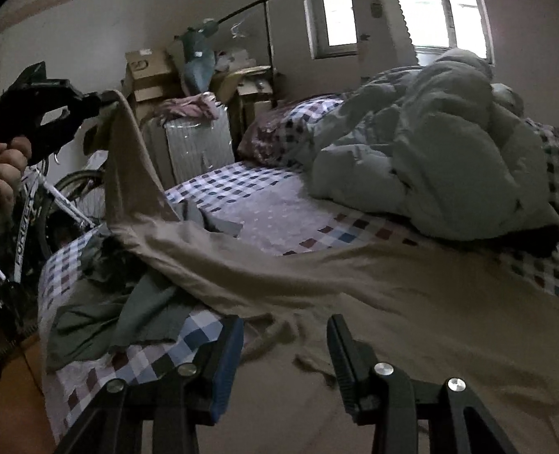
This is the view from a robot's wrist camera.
I'd like to know which is nearer the camera: the spot at pixel (x=323, y=80) or the spot at pixel (x=254, y=162).
Answer: spot at pixel (x=254, y=162)
Give me the depth of the spot at pixel (x=457, y=266). (in mm) Number only.
Answer: 305
Looking at this photo, what's the depth of the spot at pixel (x=164, y=149) (mm)? Number only.
Answer: 1069
Out of the spot at pixel (x=422, y=198) and the spot at pixel (x=457, y=306), which is closer in?
Answer: spot at pixel (x=457, y=306)
Estimate, in the real 3D scene, the distance from the spot at pixel (x=164, y=149) to the spot at pixel (x=323, y=80). (in mm) Number only.
Answer: 893
Is the spot at pixel (x=493, y=172) less than 100 mm out from the lens? Yes or no?
Answer: no
